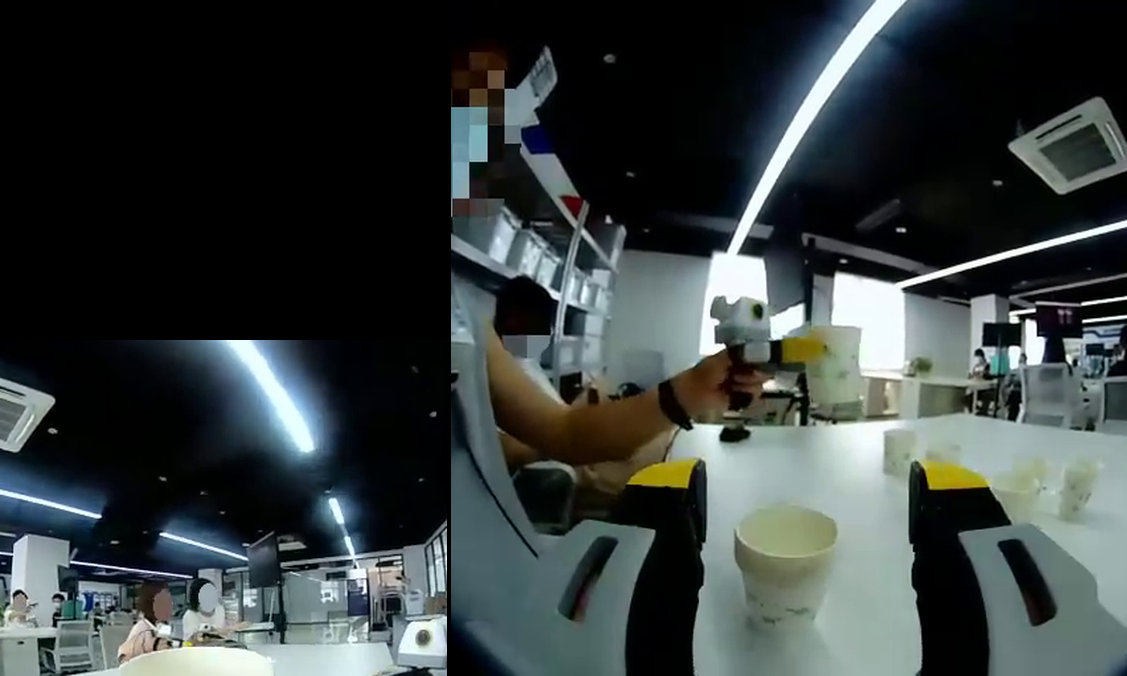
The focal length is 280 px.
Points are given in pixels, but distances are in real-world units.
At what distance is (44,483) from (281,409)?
2.91 m

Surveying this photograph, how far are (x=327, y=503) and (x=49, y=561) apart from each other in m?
5.43

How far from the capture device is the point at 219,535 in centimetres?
576.0

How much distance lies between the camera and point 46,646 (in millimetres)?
2310

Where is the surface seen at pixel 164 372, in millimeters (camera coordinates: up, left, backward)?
(1065, 415, -1938)

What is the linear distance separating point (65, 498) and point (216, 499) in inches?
86.76

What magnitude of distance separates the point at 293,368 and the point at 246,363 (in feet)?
1.50

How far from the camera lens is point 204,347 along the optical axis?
1.76 m

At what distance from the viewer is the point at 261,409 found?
8.007 feet

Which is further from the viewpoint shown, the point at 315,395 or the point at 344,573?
the point at 344,573

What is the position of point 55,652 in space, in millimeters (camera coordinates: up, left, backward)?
(-1365, 1692, -2129)

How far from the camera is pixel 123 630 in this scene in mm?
1670

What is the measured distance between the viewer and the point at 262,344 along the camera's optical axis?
1769 mm

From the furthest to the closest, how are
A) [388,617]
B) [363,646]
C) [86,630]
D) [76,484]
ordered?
[388,617]
[76,484]
[86,630]
[363,646]

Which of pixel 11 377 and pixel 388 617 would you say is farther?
pixel 388 617

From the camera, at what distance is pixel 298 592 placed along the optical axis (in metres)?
5.83

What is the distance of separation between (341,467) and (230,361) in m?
2.12

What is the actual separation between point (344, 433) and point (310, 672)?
8.190 ft

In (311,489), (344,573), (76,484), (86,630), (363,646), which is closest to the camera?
(363,646)

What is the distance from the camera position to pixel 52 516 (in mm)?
4227

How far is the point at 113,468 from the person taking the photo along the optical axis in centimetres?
310.1

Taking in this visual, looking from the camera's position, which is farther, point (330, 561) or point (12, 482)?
point (330, 561)

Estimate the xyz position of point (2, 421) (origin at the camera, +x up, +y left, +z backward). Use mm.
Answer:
(842, 1734, -1676)
